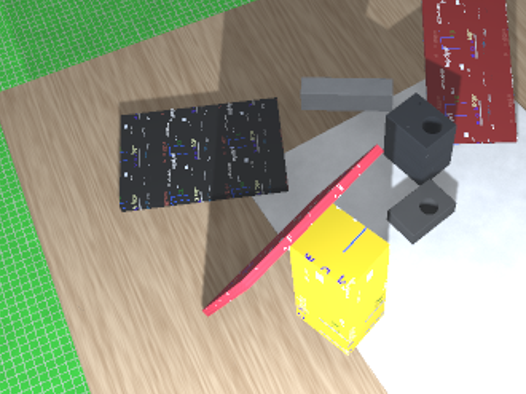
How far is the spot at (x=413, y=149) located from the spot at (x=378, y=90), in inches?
approximately 4 in
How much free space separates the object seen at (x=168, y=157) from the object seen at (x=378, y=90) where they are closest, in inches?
approximately 1 in
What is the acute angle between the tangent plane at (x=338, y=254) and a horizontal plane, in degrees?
approximately 0 deg
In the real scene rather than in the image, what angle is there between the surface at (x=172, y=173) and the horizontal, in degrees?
approximately 0 deg
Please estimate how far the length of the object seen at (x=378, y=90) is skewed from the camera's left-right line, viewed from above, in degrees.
approximately 4 deg
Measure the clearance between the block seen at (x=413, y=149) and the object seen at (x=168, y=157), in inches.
approximately 4 in
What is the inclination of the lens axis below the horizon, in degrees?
approximately 58 deg
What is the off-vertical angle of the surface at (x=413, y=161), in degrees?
approximately 0 deg
